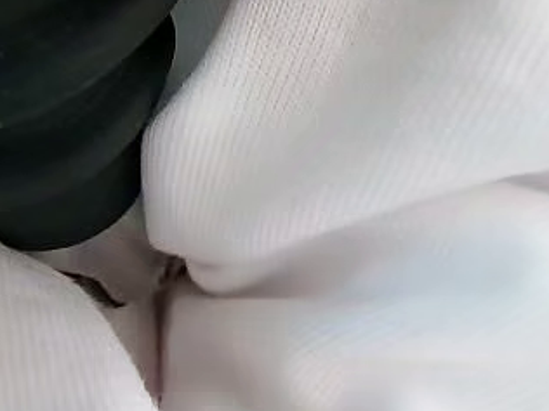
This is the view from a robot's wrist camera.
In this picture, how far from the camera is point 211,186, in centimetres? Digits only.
6.7
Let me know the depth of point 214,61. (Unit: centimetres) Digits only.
6.3
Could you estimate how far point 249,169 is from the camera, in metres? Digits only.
0.067
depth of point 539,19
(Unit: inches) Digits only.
2.7
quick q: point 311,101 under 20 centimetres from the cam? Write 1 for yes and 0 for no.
1
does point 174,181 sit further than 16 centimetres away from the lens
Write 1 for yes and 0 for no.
0
